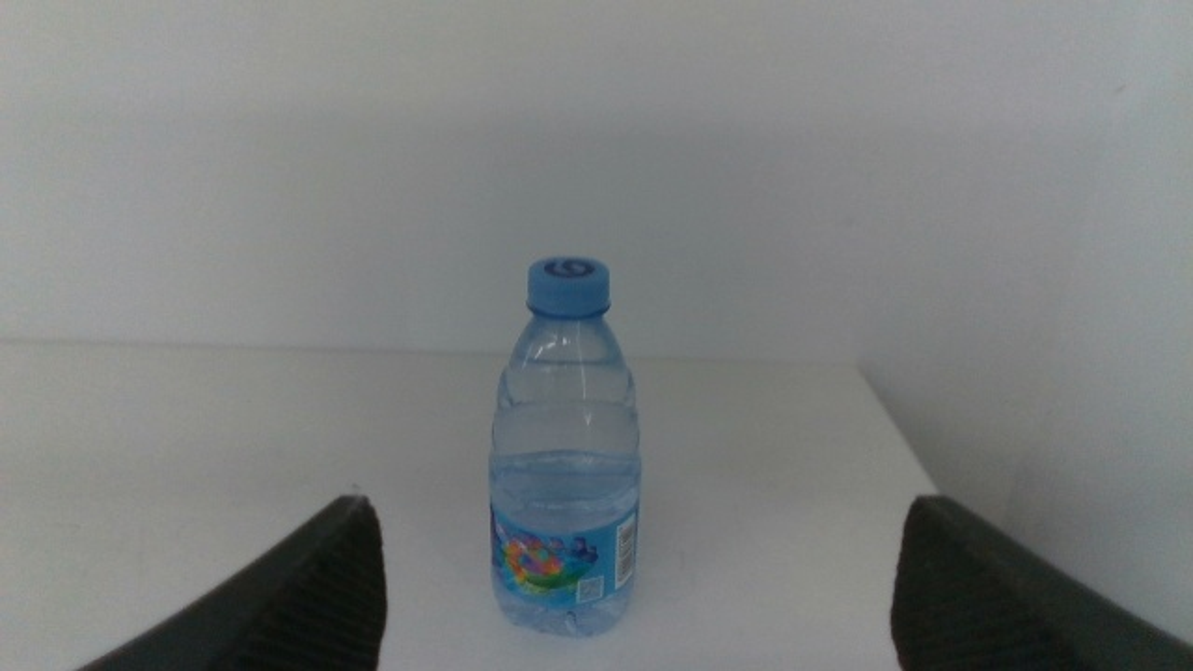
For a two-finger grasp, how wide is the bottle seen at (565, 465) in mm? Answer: 61
